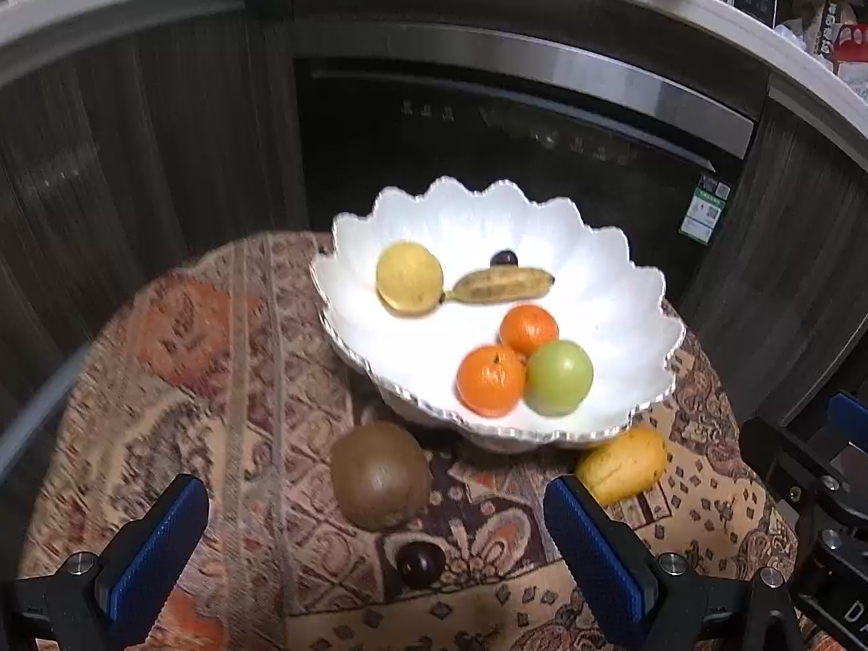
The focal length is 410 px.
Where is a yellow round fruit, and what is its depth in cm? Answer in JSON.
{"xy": [408, 270], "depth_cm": 30.4}
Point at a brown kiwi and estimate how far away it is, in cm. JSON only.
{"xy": [379, 466], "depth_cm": 21.0}
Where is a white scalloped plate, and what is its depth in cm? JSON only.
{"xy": [605, 303], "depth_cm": 32.7}
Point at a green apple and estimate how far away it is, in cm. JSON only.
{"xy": [560, 373], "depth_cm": 24.8}
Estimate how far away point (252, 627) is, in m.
0.188
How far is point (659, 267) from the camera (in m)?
0.434
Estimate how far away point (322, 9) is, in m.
0.383
